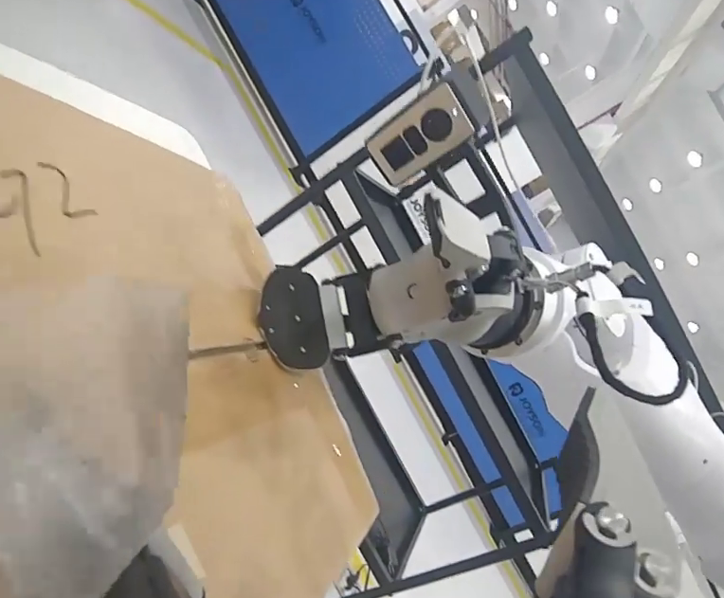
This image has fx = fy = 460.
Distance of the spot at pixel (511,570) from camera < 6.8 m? Yes
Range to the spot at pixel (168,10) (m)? The spot at pixel (168,10) sits about 2.79 m away.
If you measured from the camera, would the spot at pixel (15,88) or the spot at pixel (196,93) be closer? It's the spot at pixel (15,88).
